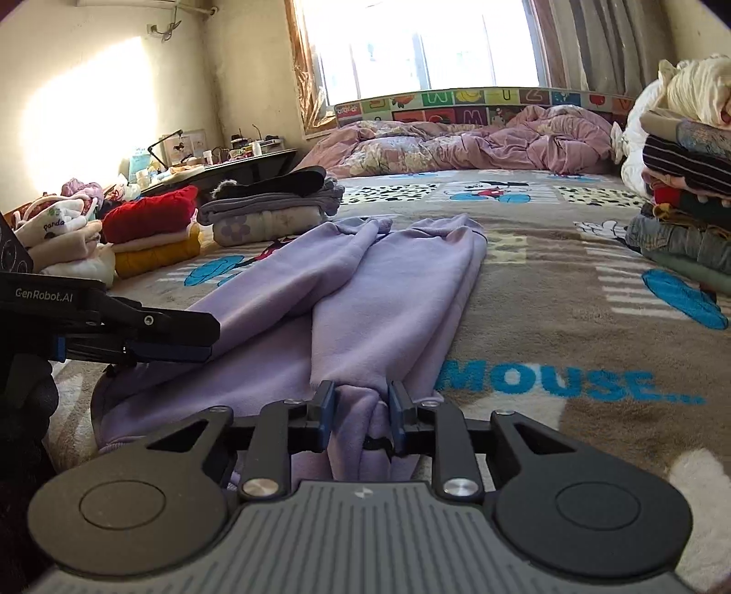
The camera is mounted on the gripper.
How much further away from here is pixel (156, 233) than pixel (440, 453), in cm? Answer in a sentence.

Along the optical axis, pixel (156, 233) lies beyond pixel (440, 453) by 48.5 centimeters.

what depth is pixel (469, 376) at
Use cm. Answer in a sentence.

From the viewpoint of this photo, pixel (469, 376) is 20.2 centimeters away.

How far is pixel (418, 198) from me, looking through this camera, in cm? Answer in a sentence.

Pixel (418, 198) appears at a camera distance of 77.2 centimeters.

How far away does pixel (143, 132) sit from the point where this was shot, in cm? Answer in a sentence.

Pixel (143, 132) is at a depth of 160.2 centimeters.

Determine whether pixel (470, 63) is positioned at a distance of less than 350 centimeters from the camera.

yep

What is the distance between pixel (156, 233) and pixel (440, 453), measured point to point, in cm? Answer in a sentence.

distance from pixel (156, 233) to pixel (440, 453) is roughly 65.5 centimeters

